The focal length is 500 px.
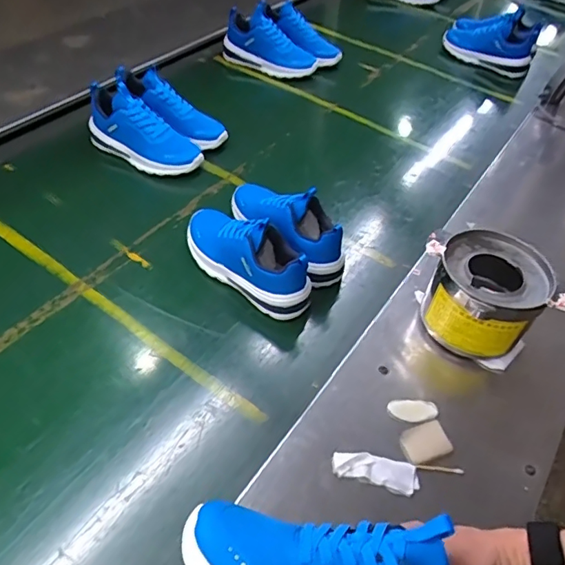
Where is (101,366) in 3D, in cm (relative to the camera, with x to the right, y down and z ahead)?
(-23.4, 10.8, 65.1)

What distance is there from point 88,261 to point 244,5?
0.97 metres

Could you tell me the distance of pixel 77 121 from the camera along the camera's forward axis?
97.6 centimetres

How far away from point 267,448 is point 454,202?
1.968 feet

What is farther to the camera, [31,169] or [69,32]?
[69,32]

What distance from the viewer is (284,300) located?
70.0 centimetres

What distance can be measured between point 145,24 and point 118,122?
54.4 cm

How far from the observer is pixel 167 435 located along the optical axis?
0.60m

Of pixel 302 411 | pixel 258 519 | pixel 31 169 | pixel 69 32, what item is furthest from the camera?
pixel 69 32

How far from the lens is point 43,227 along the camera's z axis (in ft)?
2.71

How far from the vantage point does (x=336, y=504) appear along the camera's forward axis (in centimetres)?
54.1

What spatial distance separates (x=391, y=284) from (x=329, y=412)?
262 mm

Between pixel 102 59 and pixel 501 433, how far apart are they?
113.6 cm

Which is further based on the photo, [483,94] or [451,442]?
[483,94]

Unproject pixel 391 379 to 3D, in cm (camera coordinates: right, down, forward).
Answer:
(13.8, 12.3, 64.2)

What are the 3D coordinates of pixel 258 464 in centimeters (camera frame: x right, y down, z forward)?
(-2.9, 21.3, 58.8)

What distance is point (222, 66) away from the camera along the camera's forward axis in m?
1.22

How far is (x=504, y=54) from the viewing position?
4.206 ft

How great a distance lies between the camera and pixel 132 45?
1186 millimetres

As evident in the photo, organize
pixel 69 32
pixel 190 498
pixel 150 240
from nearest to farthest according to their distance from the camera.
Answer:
1. pixel 190 498
2. pixel 150 240
3. pixel 69 32

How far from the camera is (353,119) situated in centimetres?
110.8

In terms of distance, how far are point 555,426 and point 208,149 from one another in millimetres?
718

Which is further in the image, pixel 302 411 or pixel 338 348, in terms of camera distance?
pixel 338 348
